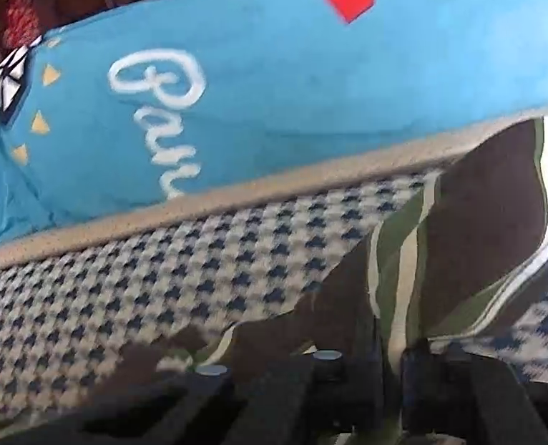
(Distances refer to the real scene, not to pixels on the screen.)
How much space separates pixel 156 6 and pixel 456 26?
0.26m

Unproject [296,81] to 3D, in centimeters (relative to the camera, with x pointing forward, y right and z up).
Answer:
(41.4, 1.6, 11.2)

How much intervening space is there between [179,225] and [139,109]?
0.10m

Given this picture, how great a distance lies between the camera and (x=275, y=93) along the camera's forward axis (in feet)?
1.38

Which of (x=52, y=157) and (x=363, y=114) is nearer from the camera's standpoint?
(x=363, y=114)

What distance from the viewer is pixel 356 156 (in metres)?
0.41

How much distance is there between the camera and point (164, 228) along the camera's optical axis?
1.431 ft

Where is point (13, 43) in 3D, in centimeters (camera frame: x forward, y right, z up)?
(159.5, -91.4, 58.1)

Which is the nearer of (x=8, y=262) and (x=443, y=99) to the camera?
(x=443, y=99)

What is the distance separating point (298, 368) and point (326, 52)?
351mm

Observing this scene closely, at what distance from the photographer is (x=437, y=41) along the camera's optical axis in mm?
388

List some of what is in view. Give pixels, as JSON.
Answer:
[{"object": "striped garment", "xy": [495, 224]}]

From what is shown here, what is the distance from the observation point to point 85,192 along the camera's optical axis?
1.537 ft

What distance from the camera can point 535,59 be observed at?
377mm

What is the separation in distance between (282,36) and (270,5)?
2.8 cm

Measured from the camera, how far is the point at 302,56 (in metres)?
0.41

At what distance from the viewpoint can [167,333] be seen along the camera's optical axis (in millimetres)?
327

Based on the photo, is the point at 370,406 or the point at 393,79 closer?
the point at 370,406
